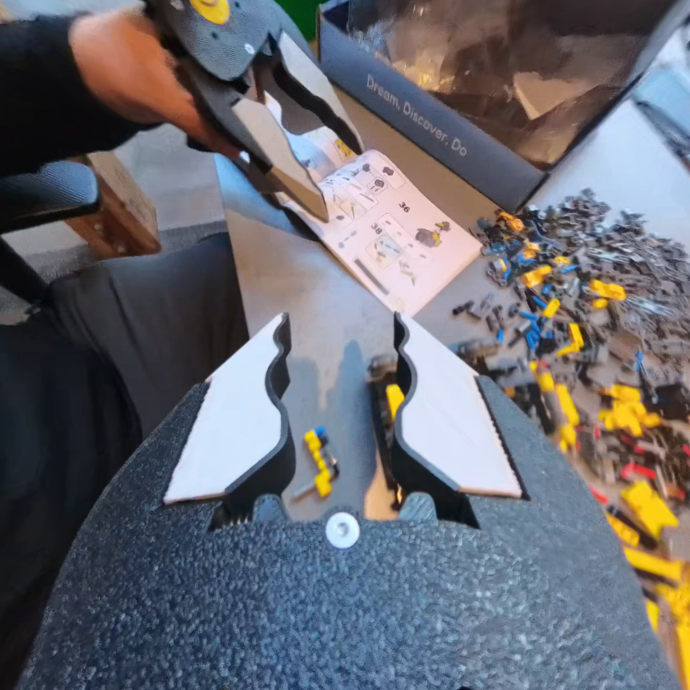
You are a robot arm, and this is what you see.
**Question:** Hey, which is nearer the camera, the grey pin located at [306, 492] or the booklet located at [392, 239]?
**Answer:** grey pin

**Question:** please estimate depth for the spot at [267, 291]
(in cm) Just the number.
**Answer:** 28.0

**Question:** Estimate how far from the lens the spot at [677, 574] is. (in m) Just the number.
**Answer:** 0.221

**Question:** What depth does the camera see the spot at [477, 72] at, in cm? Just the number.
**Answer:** 30.4

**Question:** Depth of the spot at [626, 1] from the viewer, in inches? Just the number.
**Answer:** 10.2

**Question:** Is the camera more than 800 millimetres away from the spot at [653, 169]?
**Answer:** No.

